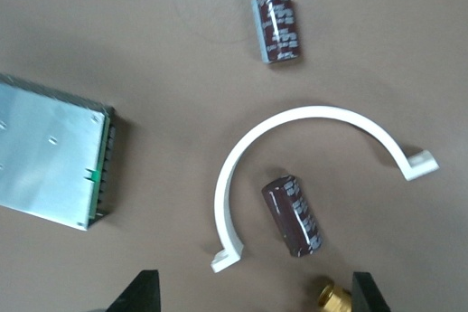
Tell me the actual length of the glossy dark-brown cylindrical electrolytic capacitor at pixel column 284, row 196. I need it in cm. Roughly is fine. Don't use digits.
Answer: six centimetres
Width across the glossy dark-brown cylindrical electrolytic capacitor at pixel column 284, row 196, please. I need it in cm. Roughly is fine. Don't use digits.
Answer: three centimetres
